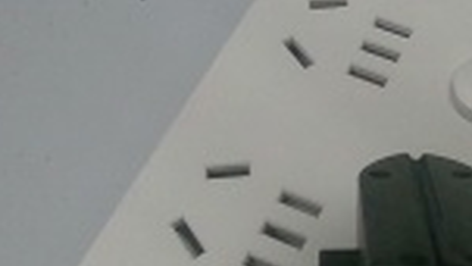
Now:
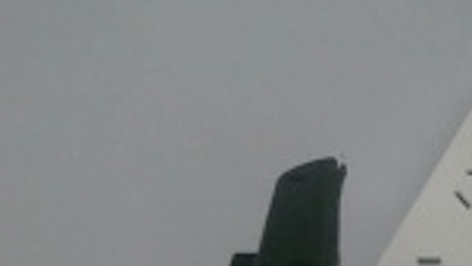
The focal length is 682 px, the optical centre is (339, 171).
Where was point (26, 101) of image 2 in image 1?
out of view
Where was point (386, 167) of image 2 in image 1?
[213, 9]
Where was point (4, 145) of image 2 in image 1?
out of view
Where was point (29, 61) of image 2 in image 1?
out of view
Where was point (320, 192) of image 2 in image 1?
on the gripper
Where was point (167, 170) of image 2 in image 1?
out of view
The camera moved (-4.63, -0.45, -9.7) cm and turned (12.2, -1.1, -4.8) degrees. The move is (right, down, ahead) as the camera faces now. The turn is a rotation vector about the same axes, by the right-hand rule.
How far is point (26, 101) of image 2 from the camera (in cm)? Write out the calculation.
In image 1: out of view, so can't triangulate
Depth by eye ≈ 29.5 cm
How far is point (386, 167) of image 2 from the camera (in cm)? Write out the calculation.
In image 1: (213, 9)
Lens distortion: small
Corrected for the turn = (213, 9) rotated by (-12.2, 1.1, 4.8) degrees = (237, 148)
Parallax in x = 237 - 386 = -149 px
Pixels from centre = 237 - 339 = -102 px
Depth = (focal length · move right - pixels from centre · move ahead) / parallax = (682 · (-4.63) - (-102) · (-9.7)) / (-149) = (-3157.66 - 989.4) / (-149) = -4147.06 / (-149) = 27.8 cm
